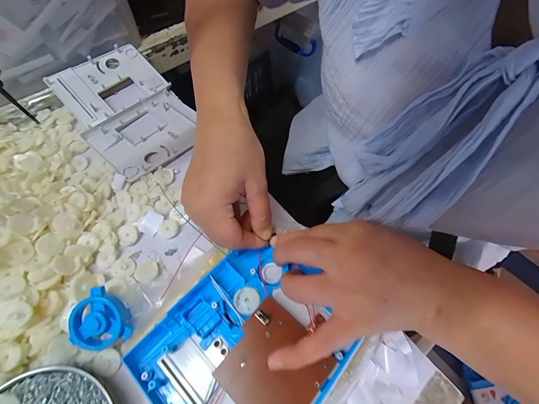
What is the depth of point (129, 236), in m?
0.30
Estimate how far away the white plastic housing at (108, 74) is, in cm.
40.8
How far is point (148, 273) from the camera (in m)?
0.28
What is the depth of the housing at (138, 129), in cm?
37.0
